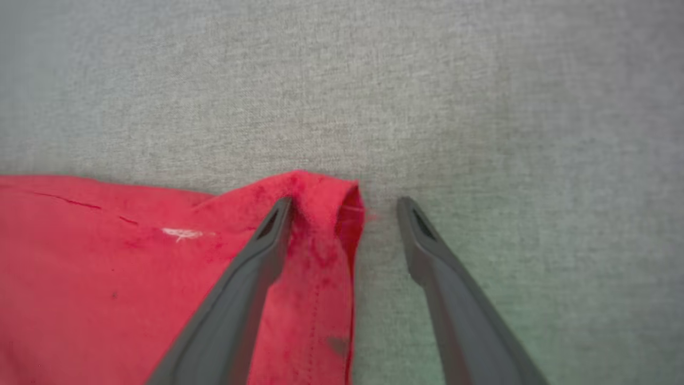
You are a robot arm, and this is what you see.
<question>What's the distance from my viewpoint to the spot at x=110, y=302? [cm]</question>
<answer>The spot at x=110, y=302 sits 11.8 centimetres from the camera.</answer>
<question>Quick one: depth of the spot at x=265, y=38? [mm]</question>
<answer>Relative to the camera, the spot at x=265, y=38 sits at a depth of 125 millimetres.</answer>
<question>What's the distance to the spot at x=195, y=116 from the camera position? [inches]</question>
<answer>The estimated depth of the spot at x=195, y=116 from the camera is 4.9 inches.</answer>
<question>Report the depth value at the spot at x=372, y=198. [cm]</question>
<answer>Seen from the camera, the spot at x=372, y=198 lies at a depth of 10.2 centimetres.</answer>
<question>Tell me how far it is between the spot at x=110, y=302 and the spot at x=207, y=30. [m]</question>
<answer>A straight line from the spot at x=110, y=302 to the spot at x=207, y=30 would be 0.142 metres long.</answer>
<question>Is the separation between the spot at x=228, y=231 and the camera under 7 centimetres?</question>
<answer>No.</answer>
